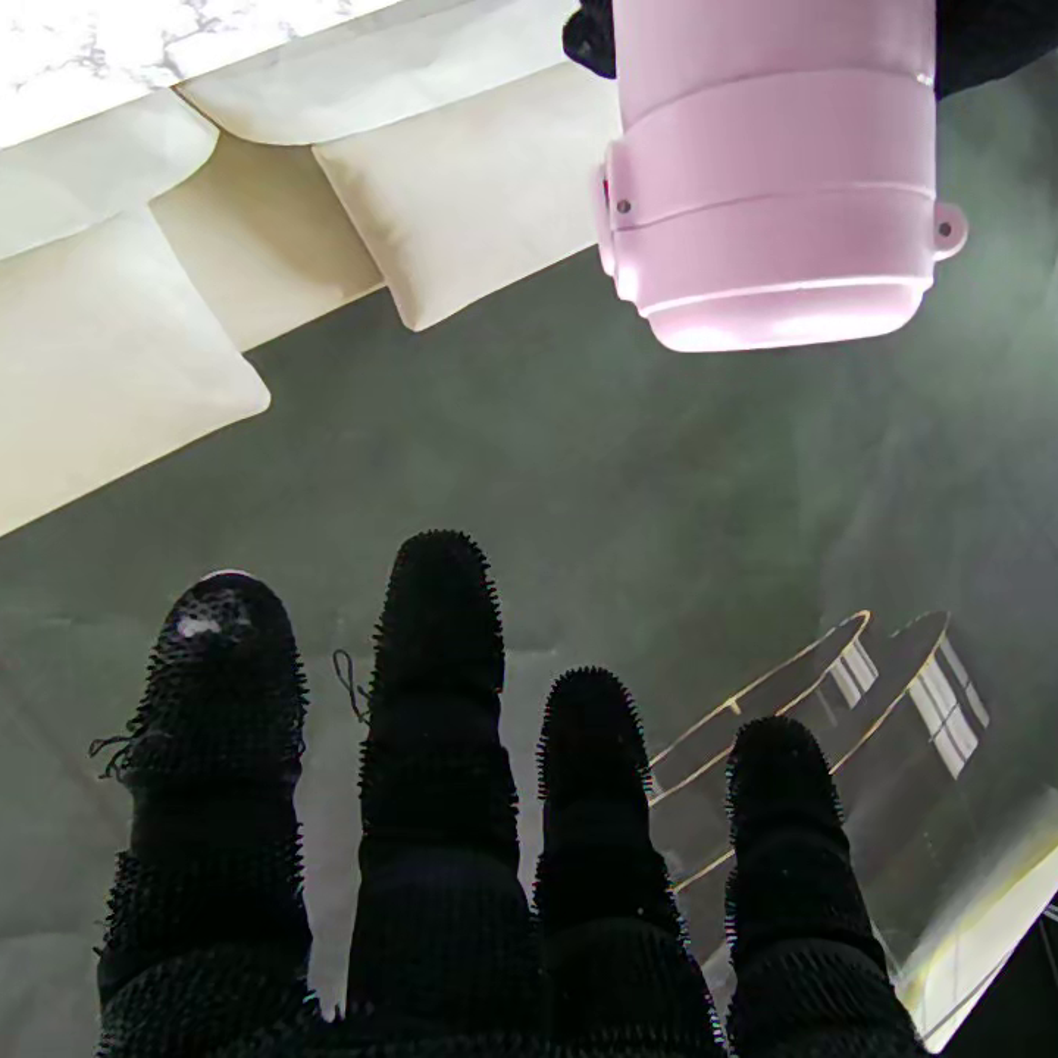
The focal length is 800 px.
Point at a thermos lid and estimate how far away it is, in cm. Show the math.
Position in the image: (776, 221)
Edge pixels: (765, 78), (796, 345)
Span in pixels = √((796 − 765)² + (345 − 78)²) = 269 px
Actual span ≈ 5.0 cm
Distance from the camera = focal length × actual span ÷ span in pixels = 800 × 5.0 ÷ 269 = 14.9 cm
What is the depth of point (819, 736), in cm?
82.1
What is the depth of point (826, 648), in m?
0.834
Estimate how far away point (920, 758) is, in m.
0.874
